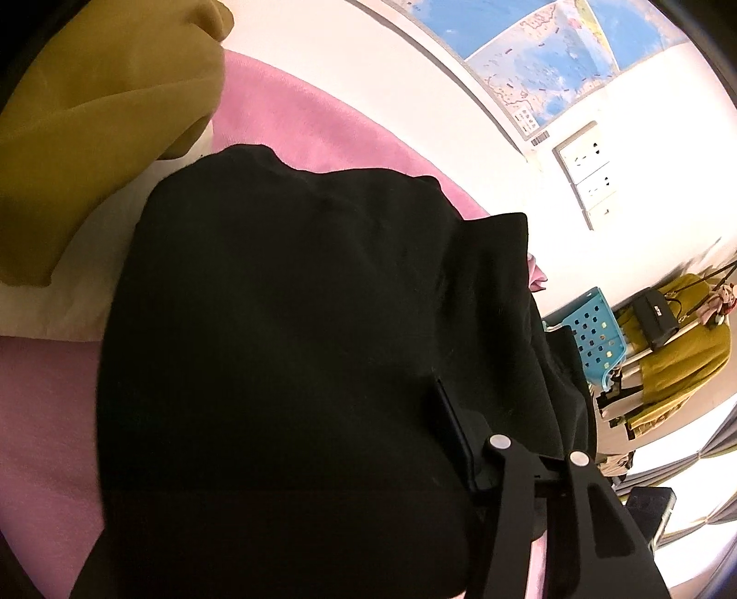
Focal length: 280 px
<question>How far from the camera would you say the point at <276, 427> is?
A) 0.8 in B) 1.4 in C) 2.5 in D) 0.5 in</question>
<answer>C)</answer>
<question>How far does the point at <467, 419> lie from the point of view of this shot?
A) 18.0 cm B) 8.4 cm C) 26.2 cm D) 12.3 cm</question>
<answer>B)</answer>
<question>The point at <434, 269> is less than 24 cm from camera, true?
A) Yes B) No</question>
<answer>A)</answer>
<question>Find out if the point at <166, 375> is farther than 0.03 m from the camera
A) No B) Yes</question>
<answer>B)</answer>
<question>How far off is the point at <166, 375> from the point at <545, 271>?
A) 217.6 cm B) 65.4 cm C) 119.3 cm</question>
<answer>B)</answer>
